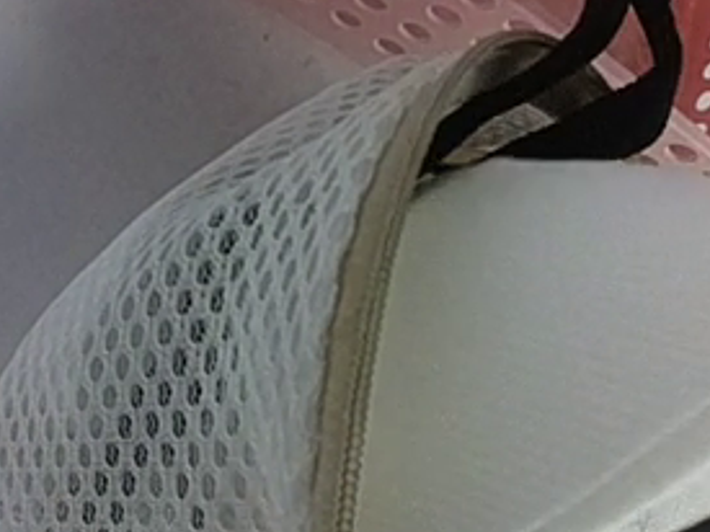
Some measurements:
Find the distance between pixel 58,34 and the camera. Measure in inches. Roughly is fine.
9
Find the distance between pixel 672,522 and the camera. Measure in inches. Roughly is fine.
12
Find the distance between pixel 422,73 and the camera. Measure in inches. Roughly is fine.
5
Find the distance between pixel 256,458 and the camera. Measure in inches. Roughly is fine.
4
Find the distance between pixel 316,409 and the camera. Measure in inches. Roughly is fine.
4
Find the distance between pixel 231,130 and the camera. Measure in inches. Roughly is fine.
10
